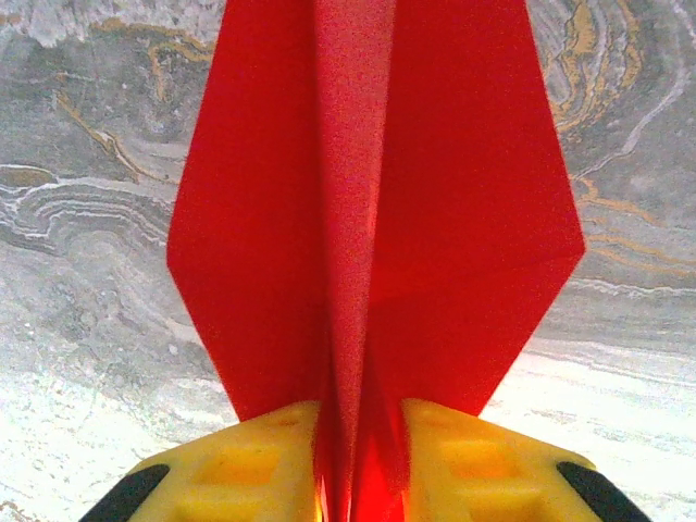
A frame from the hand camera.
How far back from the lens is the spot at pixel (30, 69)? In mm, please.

100 mm

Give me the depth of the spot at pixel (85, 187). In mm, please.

106 mm

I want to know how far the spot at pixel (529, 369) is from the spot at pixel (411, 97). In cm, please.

7.4 cm

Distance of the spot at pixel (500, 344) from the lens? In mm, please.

105 mm

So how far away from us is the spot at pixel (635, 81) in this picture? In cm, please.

9.3 cm

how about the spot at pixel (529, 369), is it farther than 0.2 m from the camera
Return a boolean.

false

